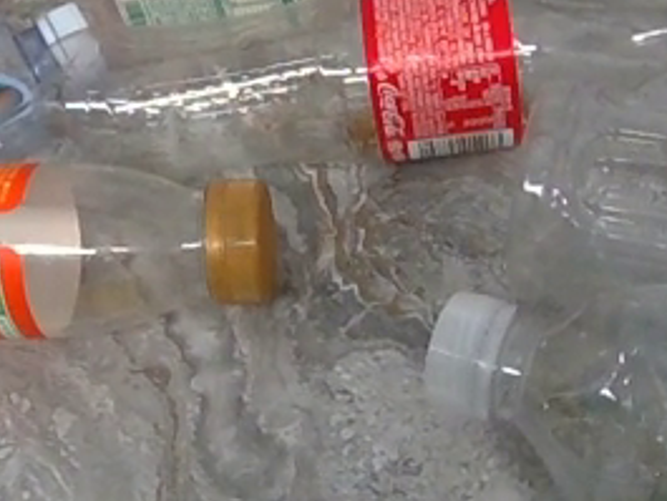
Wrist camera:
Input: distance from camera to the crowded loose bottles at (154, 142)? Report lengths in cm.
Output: 38.4 centimetres
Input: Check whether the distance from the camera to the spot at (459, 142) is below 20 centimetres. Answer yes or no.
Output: No
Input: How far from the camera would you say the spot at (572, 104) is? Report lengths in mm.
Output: 356 millimetres
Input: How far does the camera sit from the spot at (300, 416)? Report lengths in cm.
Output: 30.2 centimetres
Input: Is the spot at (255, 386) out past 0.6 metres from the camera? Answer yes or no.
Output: No
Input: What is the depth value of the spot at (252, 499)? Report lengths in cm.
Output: 28.8 centimetres
